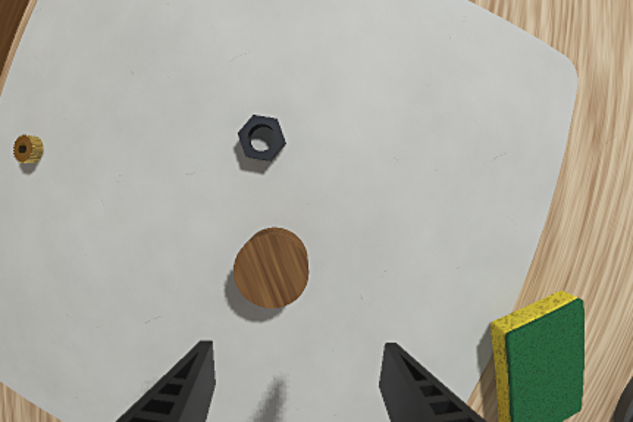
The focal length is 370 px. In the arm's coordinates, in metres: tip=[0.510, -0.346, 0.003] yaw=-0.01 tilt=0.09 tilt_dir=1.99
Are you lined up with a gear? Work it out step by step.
Gear: pixel (28, 149)
Going straight down, the gripper lands at: (300, 291)
Error right in the image ≈ -0.199 m
Error up in the image ≈ 0.083 m
Image right, in the arm's axes = (cos(yaw), sin(yaw)) = (cos(-0.01), sin(-0.01)) = (1.000, -0.010)
Image up, in the arm's axes = (-sin(yaw), cos(yaw)) = (0.010, 1.000)
Move = error right × image right + error up × image up = -0.199 × (1.000, -0.010) + 0.083 × (0.010, 1.000) = (-0.198, 0.085) m
New position = tip + move = (0.510, -0.346) + (-0.198, 0.085) = (0.312, -0.261) m
Length of the move = √((-0.198)² + 0.085²) = 0.215 m
Lined up (within 0.02 m)? 0.215 ≥ 0.02, so no
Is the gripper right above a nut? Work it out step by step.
Nut: pixel (247, 137)
Going straight down, the gripper lands at: (300, 291)
Error right in the image ≈ -0.034 m
Error up in the image ≈ 0.087 m
Image right, in the arm's axes = (cos(yaw), sin(yaw)) = (cos(-0.01), sin(-0.01)) = (1.000, -0.010)
Image up, in the arm's axes = (-sin(yaw), cos(yaw)) = (0.010, 1.000)
Move = error right × image right + error up × image up = -0.034 × (1.000, -0.010) + 0.087 × (0.010, 1.000) = (-0.033, 0.087) m
New position = tip + move = (0.510, -0.346) + (-0.033, 0.087) = (0.477, -0.259) m
Length of the move = √((-0.033)² + 0.087²) = 0.093 m
Lined up (within 0.02 m)? 0.093 ≥ 0.02, so no
